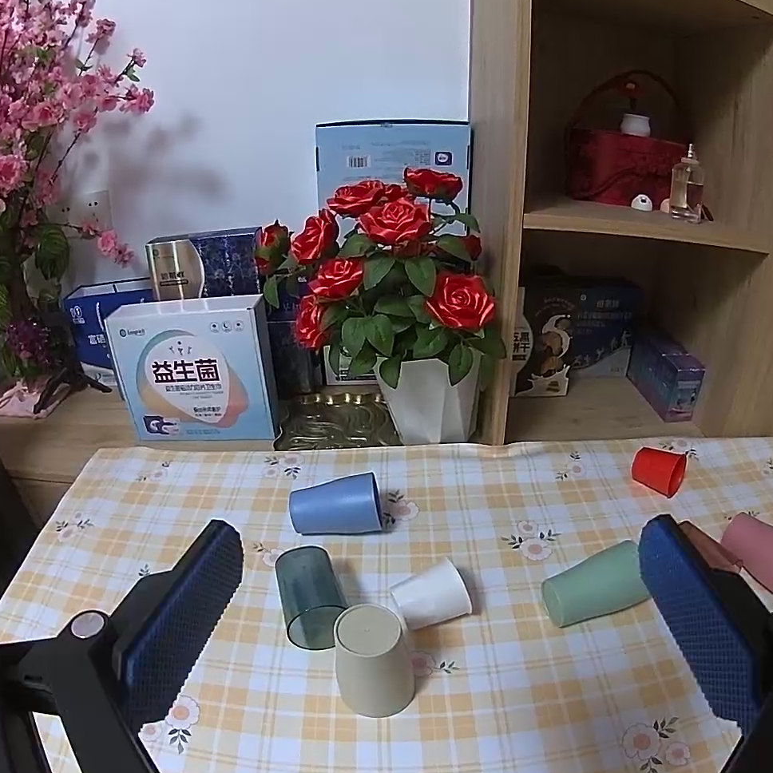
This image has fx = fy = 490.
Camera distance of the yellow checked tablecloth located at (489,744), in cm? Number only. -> 34.5
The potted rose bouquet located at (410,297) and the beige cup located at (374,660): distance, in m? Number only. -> 0.411
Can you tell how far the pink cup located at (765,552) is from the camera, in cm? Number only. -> 46.9
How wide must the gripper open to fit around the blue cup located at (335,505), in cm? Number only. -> 6.9
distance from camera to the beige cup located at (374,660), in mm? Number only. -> 330
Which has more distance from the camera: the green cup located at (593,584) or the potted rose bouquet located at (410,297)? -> potted rose bouquet
